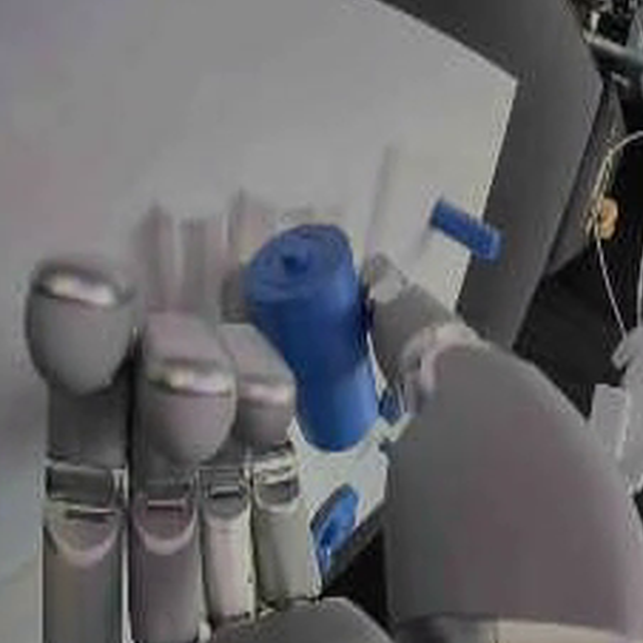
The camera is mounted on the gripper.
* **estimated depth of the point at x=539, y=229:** 49.7 cm
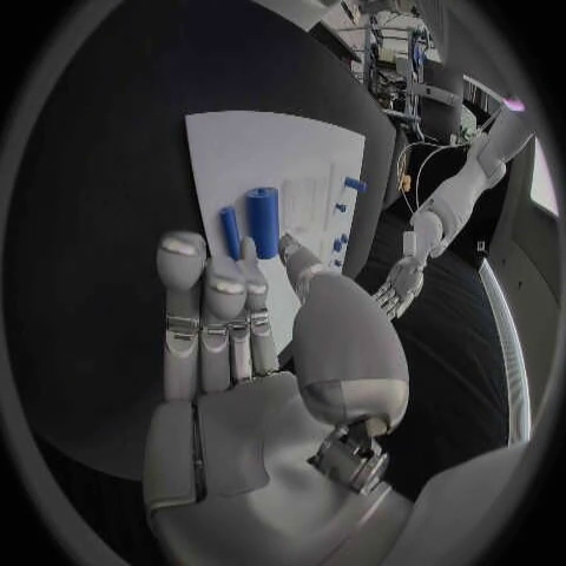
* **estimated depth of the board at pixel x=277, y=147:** 16.2 cm
